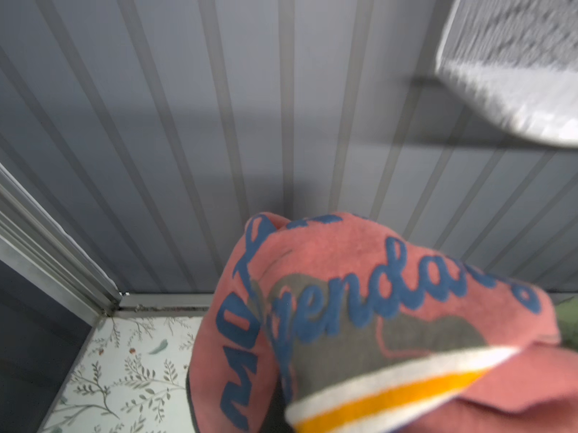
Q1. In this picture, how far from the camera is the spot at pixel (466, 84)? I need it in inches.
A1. 4.8in

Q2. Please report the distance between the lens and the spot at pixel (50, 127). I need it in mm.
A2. 246mm

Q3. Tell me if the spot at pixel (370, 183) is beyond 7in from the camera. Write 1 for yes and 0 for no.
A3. 1

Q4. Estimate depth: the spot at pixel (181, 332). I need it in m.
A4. 0.390m

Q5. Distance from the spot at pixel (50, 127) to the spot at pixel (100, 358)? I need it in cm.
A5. 30.1cm

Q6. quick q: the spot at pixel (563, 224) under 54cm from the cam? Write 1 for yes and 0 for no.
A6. 1

